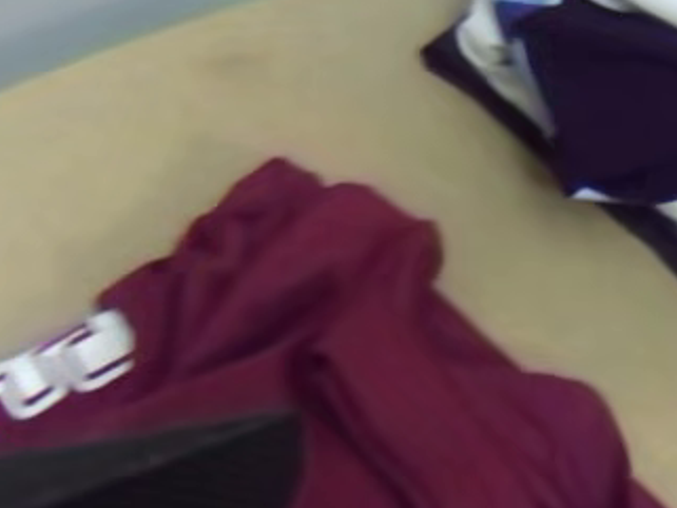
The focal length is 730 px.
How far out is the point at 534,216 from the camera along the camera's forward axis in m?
0.382

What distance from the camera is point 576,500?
24.3 cm

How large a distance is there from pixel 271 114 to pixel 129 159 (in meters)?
0.080

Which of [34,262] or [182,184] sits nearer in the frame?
[34,262]

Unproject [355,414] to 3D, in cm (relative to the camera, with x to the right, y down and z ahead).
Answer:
(0.5, 5.2, 23.6)

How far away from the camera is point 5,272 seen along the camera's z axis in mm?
275

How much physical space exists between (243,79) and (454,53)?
13.1 centimetres

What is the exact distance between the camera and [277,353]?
0.248m

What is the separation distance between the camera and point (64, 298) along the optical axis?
0.909 feet

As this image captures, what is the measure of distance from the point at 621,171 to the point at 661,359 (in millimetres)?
101

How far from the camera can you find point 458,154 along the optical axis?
0.393 metres

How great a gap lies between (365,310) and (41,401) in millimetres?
121

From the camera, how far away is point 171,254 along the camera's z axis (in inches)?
11.96

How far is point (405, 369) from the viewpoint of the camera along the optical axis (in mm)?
254

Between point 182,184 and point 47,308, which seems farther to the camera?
point 182,184

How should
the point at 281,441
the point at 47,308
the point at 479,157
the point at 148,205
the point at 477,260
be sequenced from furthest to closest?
the point at 479,157 → the point at 477,260 → the point at 148,205 → the point at 47,308 → the point at 281,441

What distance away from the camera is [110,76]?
0.353 metres

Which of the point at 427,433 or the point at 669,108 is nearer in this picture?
the point at 427,433

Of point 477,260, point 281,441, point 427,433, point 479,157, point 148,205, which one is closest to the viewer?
point 281,441

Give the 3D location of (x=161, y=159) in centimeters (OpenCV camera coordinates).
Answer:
(-8.4, -4.3, 33.2)

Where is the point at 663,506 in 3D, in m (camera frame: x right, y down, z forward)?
(0.135, 0.110, 0.276)

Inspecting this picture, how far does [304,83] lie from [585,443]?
23.9 centimetres

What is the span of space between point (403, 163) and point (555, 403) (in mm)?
158
